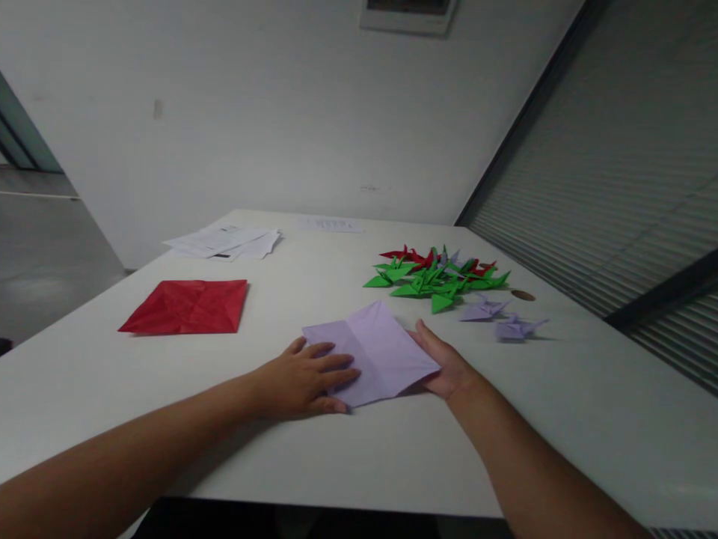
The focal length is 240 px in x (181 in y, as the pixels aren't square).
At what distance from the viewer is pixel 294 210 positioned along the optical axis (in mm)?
1136

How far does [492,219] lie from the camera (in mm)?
1086

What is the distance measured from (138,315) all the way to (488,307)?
72.7 cm

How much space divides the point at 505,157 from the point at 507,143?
0.07m

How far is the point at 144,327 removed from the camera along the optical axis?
369 millimetres

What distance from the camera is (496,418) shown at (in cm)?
30.8

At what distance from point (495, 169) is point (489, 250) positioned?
483 millimetres

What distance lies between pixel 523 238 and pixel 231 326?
103.0 cm

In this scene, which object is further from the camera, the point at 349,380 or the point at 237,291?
the point at 237,291

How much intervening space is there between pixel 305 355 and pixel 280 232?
612 millimetres

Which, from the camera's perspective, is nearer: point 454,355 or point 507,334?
point 454,355

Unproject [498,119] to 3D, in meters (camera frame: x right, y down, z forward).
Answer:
(0.563, -0.819, 1.086)

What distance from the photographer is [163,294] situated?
0.46 m

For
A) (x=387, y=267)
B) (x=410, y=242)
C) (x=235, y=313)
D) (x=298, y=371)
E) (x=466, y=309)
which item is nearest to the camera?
(x=298, y=371)

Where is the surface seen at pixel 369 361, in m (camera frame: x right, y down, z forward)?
(0.015, 0.205, 0.408)

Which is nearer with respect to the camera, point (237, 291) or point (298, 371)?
point (298, 371)

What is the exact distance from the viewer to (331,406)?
32.1 cm

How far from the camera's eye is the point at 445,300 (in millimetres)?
588

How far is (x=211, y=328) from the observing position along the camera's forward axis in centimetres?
40.9

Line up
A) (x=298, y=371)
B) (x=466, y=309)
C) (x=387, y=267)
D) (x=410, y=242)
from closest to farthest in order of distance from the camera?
1. (x=298, y=371)
2. (x=466, y=309)
3. (x=387, y=267)
4. (x=410, y=242)

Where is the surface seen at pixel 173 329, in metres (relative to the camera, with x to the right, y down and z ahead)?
(-0.338, 0.145, 0.384)

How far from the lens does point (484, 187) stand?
114.9 cm

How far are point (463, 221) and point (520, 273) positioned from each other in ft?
1.72
